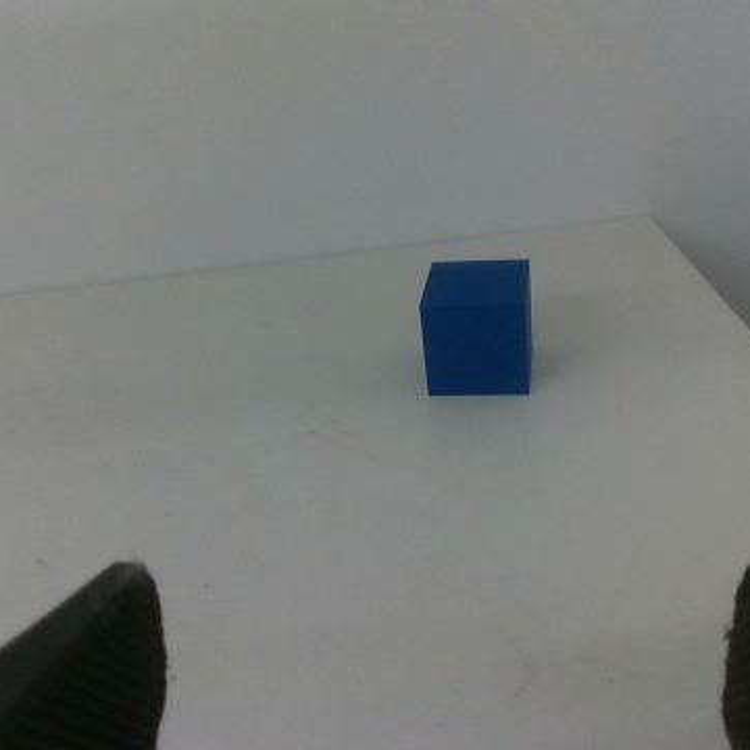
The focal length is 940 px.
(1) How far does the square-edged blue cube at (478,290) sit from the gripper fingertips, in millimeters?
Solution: 328 millimetres
